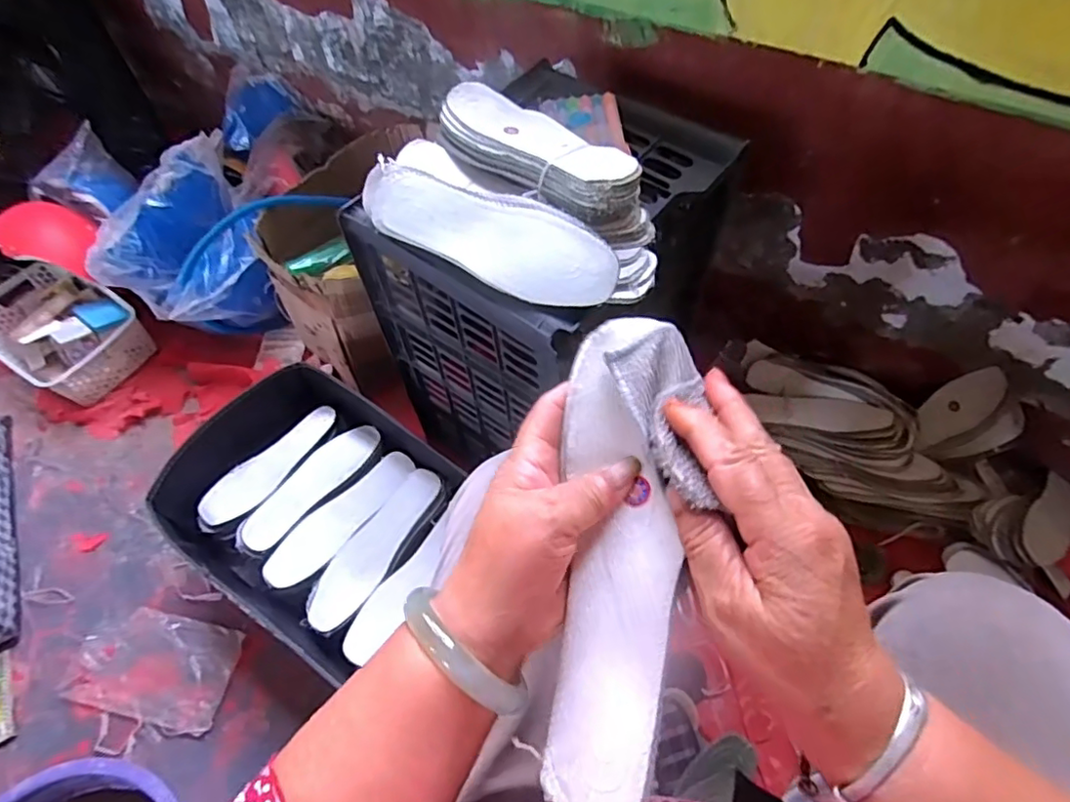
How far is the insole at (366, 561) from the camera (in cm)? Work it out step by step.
Edge pixels: (437, 475), (310, 626)
Actual size: about 25.6 cm
Apparent size = sqrt((437 - 310)^2 + (626 - 475)^2) = 197 px
Focal length: about 590 px
Depth = focal length * actual size / apparent size = 590 * 25.6 / 197 = 76.7 cm
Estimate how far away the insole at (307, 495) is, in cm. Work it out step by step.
Edge pixels: (240, 547), (375, 428)
Actual size: about 25.1 cm
Apparent size = sqrt((375 - 240)^2 + (547 - 428)^2) = 180 px
Depth = focal length * actual size / apparent size = 590 * 25.1 / 180 = 82.3 cm
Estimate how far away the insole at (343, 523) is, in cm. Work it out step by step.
Edge pixels: (269, 586), (403, 453)
Actual size: about 25.2 cm
Apparent size = sqrt((403 - 269)^2 + (586 - 453)^2) = 189 px
Depth = focal length * actual size / apparent size = 590 * 25.2 / 189 = 78.7 cm
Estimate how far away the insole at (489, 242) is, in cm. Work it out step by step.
Edge pixels: (365, 186), (615, 286)
Actual size: about 23.2 cm
Apparent size = sqrt((615 - 365)^2 + (286 - 186)^2) = 269 px
Depth = focal length * actual size / apparent size = 590 * 23.2 / 269 = 50.9 cm
